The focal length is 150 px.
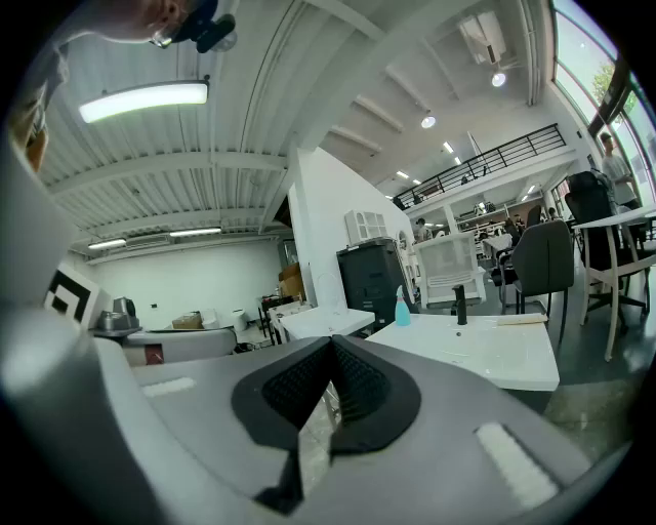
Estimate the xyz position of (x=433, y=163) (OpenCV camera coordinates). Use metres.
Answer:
(3.792, -3.573, 4.563)

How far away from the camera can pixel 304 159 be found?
5.368ft

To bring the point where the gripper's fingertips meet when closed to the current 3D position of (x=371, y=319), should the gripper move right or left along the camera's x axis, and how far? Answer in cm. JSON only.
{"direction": "right", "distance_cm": 26.7}

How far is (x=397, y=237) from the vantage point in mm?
3751

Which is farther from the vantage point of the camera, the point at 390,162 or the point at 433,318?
the point at 390,162

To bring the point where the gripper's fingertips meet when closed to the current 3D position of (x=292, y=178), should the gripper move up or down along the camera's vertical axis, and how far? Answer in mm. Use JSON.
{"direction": "up", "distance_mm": 1294}

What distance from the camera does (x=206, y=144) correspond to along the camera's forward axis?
4.183 feet

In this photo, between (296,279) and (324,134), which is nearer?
(324,134)

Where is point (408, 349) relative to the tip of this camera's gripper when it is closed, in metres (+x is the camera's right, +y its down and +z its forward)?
(0.296, 0.279, 0.387)

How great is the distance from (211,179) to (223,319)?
355.1cm

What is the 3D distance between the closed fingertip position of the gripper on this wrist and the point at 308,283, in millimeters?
2199

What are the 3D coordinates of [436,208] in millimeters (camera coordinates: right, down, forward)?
(3566, -1736, 4502)

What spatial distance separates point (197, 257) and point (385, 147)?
772.7 centimetres

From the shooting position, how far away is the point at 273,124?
54.70 inches

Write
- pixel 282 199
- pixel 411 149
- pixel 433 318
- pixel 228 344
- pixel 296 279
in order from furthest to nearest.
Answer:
1. pixel 411 149
2. pixel 282 199
3. pixel 296 279
4. pixel 433 318
5. pixel 228 344

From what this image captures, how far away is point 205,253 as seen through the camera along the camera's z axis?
3722 millimetres

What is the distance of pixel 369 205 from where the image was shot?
3.45 meters

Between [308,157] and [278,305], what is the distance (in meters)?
2.11

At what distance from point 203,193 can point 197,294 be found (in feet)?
9.30

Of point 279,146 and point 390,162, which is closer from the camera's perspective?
point 279,146

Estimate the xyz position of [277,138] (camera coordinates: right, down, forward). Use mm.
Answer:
(-681, -1548, 1624)

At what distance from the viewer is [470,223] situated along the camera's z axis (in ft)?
13.21

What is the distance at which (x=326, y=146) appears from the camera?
4.79m

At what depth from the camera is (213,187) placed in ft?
7.01

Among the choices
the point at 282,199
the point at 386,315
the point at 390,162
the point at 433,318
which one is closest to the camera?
the point at 433,318

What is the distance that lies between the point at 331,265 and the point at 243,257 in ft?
12.21

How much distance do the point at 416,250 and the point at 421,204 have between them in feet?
16.34
